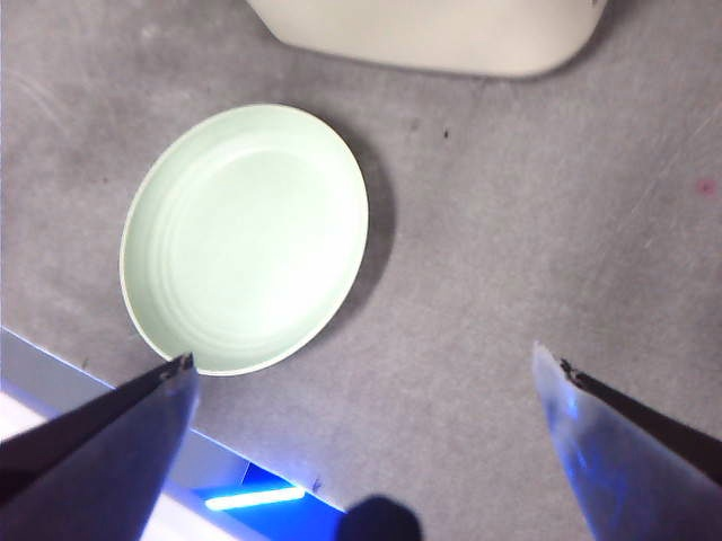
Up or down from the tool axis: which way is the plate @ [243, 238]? It's down.
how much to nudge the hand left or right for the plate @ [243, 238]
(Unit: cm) For the plate @ [243, 238]: 9.3 cm left.
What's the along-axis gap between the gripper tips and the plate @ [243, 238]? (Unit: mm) Still 242 mm.
